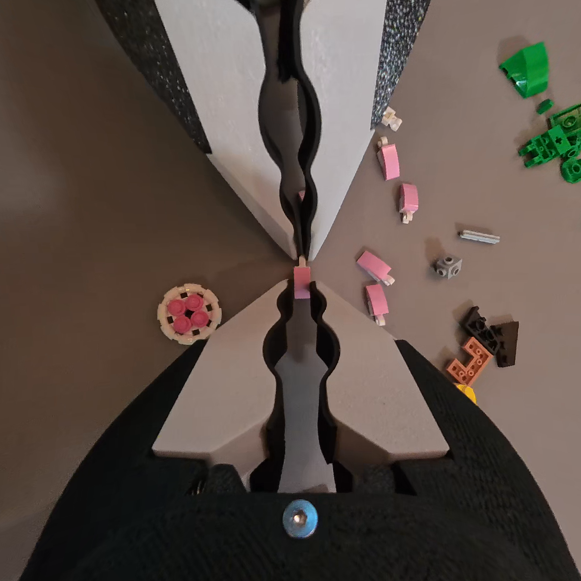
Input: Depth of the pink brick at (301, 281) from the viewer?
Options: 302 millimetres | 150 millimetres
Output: 150 millimetres
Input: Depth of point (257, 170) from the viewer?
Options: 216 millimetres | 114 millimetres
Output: 114 millimetres
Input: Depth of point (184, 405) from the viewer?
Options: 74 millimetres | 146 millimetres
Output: 74 millimetres
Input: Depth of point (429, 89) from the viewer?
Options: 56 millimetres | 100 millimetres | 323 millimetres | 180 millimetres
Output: 180 millimetres
